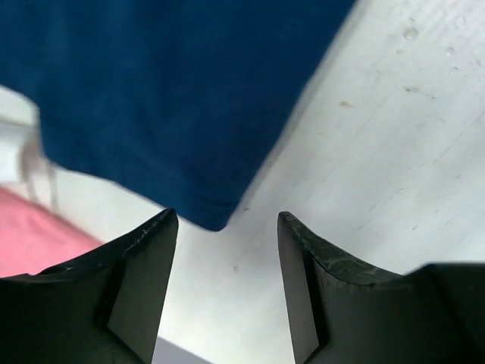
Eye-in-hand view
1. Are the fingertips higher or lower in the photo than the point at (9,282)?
The fingertips are higher in the photo.
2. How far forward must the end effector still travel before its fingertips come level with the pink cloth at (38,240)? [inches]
Around 1.4 in forward.
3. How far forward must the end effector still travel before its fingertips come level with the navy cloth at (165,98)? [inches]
Around 1.9 in forward.
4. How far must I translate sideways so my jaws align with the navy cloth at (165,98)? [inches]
1.2 in to the left, roughly.
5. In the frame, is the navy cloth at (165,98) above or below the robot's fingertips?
The navy cloth at (165,98) appears above the robot's fingertips in the frame.
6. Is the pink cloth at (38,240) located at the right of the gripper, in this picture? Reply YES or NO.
NO.
